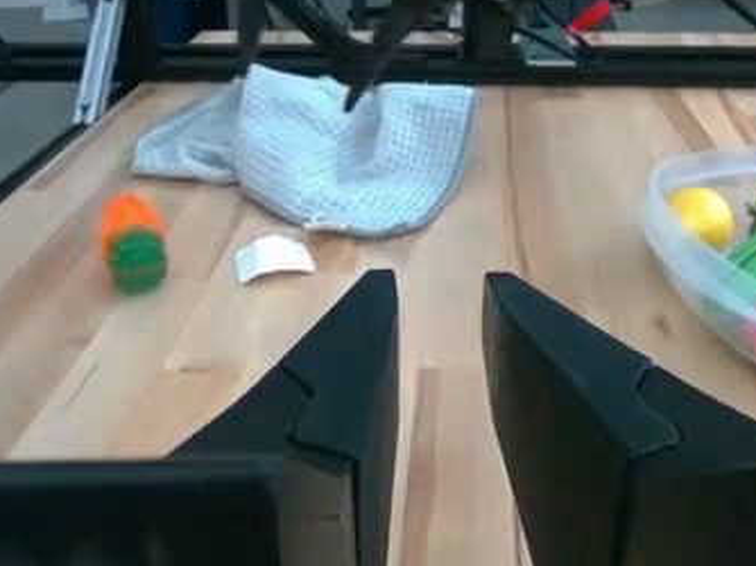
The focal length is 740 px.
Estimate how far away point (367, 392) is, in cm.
6.9
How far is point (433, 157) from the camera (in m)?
0.540
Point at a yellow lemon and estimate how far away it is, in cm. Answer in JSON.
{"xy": [702, 213], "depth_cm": 41.0}
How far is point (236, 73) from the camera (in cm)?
76.3
